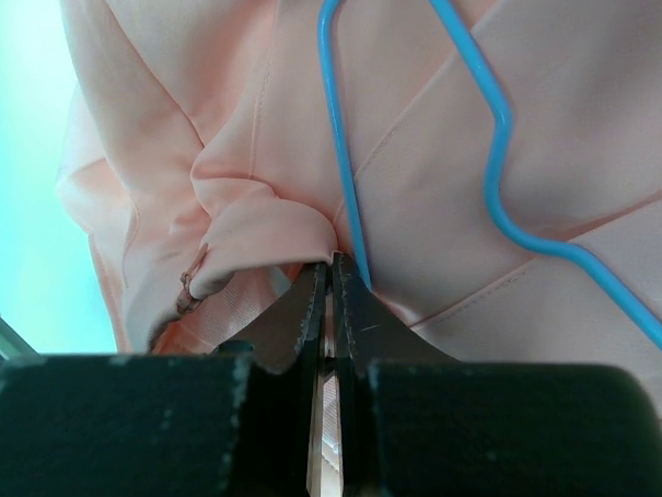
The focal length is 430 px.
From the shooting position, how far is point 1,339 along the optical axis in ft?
0.94

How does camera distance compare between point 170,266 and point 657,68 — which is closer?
point 657,68

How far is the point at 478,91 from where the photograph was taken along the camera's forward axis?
127 millimetres

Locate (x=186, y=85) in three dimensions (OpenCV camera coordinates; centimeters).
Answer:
(-6.0, -6.7, 17.6)

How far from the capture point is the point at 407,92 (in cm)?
13.7

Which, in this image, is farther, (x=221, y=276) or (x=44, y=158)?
(x=44, y=158)

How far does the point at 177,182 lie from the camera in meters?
0.19

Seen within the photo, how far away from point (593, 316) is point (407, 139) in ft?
0.26

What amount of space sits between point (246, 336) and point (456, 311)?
3.46 inches

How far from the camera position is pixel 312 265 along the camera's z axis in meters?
0.15

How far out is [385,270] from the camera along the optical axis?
0.16m

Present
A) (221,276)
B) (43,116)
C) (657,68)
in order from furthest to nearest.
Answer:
(43,116) → (221,276) → (657,68)

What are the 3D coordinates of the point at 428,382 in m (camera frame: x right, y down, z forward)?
(0.008, 0.011, 0.034)

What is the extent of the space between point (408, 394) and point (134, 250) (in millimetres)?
181

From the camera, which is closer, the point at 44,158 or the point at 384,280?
the point at 384,280

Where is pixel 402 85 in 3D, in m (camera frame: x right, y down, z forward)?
(0.023, -0.052, 0.138)

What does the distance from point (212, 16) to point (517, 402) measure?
169 millimetres

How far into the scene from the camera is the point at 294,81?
0.16m

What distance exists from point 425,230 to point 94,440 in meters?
0.12

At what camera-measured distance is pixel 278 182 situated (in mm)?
174

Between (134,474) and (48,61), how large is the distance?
0.859ft

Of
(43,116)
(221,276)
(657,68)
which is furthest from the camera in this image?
(43,116)

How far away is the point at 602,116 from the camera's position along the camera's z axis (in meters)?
0.12
